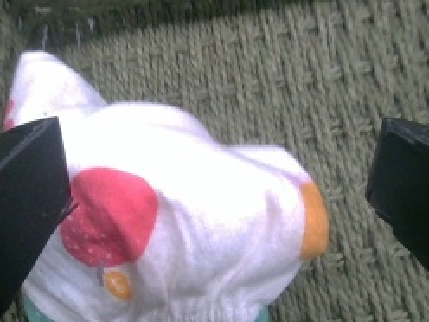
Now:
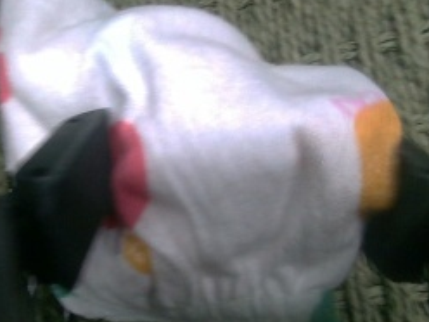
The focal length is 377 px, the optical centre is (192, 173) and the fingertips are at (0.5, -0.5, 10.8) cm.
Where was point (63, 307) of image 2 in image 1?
out of view
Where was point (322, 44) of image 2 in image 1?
[260, 132]
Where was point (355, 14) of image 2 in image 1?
[284, 112]
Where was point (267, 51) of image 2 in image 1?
[220, 135]
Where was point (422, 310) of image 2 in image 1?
out of view
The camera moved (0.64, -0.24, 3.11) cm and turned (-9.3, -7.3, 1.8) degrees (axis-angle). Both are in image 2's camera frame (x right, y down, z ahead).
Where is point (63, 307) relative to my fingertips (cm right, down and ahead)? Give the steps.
In image 1: out of view, so can't triangulate
Depth by eye ≈ 13.0 cm
Right of the camera = (x - centre x) · depth / focal length = (63 - 192) · 13.0 / 377 = -4.4 cm
Down from the camera = (y - centre y) · depth / focal length = (307 - 173) · 13.0 / 377 = 4.6 cm
From the fingertips = (right, down, depth) - fingertips = (-4.4, 4.6, 13.0) - (0.5, -0.5, 10.8) = (-4.9, 5.1, 2.2) cm
Between the fingers? no
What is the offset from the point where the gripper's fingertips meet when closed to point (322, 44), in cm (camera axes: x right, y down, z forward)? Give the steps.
In image 1: (260, 132)
Lens distortion: small
Corrected for the turn = (260, 132) rotated by (9.3, 7.3, -1.8) degrees = (312, 63)
Shift in y = 63 - 44 = 19 px
Pixels from centre = 63 - 173 = -110 px
Depth = (focal length · move down - pixels from centre · move ahead) / shift = (377 · (-0.24) - (-110) · 3.11) / 19 = (-90.48 - (-342.1)) / 19 = 251.62 / 19 = 13.2 cm
Right of the camera = (x - centre x) · depth / focal length = (322 - 192) · 13.2 / 377 = 4.6 cm
Down from the camera = (y - centre y) · depth / focal length = (44 - 173) · 13.2 / 377 = -4.5 cm
From the fingertips = (right, down, depth) - fingertips = (4.6, -4.5, 13.2) - (0.5, -0.5, 10.8) = (4.1, -4.0, 2.4) cm
Between the fingers? no
